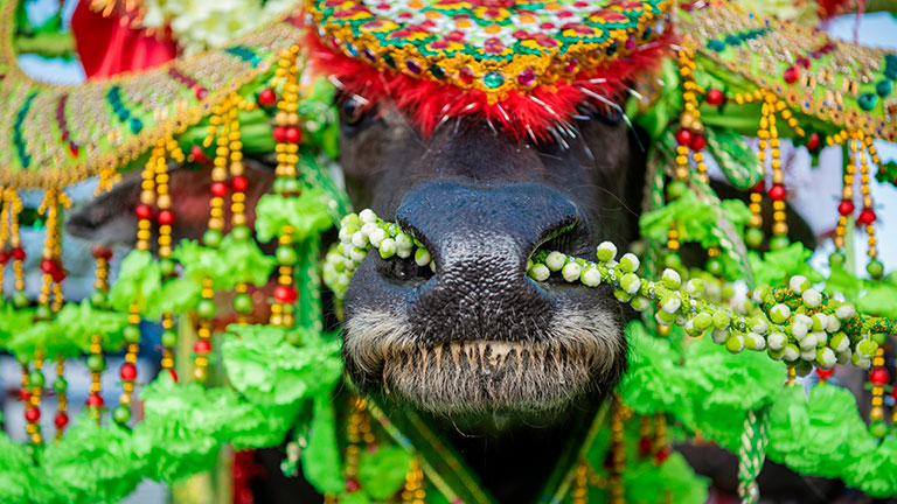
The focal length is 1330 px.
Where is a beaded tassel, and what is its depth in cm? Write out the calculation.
Location: (286, 179)
Edge pixels: (284, 326), (293, 46)
Size in the image = √((293 - 284)² + (326 - 46)²) = 280 px
Real size ≈ 24.0 cm
Depth = focal length · real size / size in the image = 1330 · 24.0 / 280 = 114.0 cm
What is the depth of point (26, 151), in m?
1.188
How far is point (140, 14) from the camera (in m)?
1.325
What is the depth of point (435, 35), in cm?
99.8
